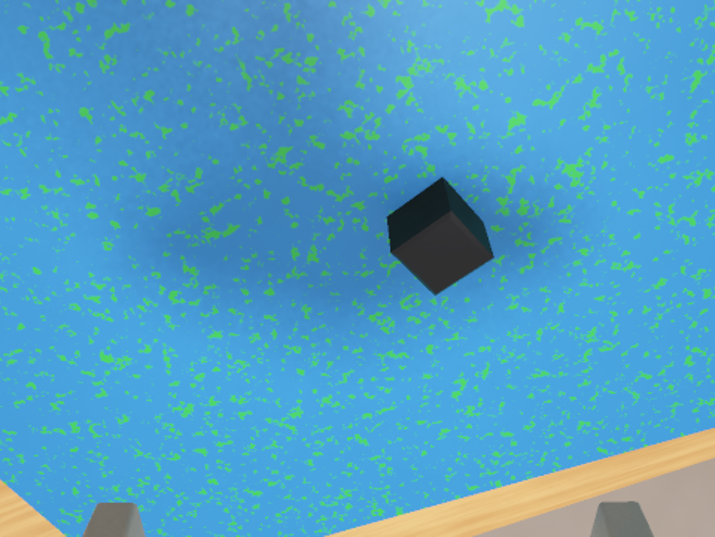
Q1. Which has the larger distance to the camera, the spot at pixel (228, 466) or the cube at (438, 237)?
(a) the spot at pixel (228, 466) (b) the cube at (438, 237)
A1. (a)

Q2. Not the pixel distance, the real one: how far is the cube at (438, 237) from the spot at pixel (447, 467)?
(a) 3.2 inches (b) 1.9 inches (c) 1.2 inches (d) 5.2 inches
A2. (d)

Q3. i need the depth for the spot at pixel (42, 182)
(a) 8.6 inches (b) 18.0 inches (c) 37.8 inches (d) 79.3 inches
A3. (a)

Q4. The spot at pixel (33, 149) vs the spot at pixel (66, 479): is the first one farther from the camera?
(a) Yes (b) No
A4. (b)

